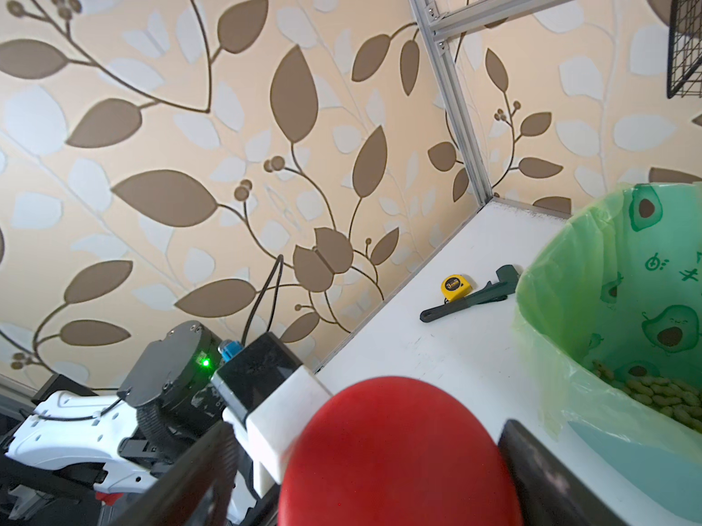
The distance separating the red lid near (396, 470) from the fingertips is 0.6 inches.
